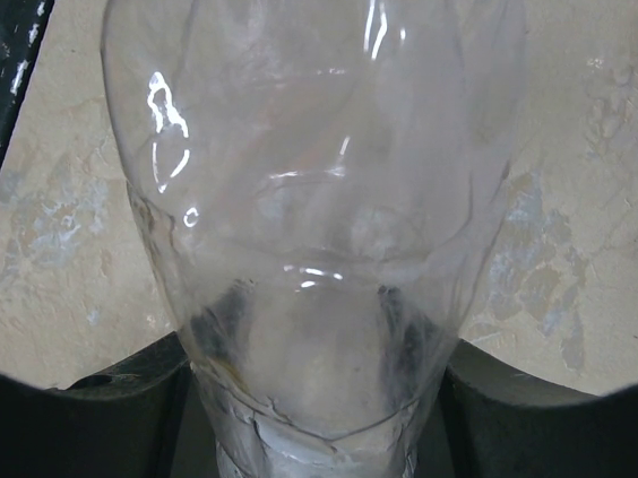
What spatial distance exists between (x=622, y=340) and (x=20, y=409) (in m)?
0.293

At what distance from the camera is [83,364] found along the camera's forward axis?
24.3cm

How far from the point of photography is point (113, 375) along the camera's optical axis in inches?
3.04

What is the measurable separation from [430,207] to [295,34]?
11.0 cm

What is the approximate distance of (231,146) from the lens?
226mm

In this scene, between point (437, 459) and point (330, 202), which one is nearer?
point (437, 459)

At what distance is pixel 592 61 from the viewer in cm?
23.7

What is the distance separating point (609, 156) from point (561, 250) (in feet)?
0.186

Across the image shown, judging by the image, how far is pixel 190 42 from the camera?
21.9 centimetres

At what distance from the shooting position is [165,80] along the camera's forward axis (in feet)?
0.727

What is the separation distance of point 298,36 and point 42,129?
142 mm

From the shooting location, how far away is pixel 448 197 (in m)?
0.231

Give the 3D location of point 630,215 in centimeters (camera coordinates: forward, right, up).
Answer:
(24.4, 17.3, 1.3)

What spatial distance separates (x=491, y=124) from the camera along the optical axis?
0.229 m

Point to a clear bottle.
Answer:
(310,193)

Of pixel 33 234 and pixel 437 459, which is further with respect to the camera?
pixel 33 234

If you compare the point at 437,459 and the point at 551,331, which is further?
the point at 551,331

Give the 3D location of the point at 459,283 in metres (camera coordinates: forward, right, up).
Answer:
(0.241, 0.076, -0.024)
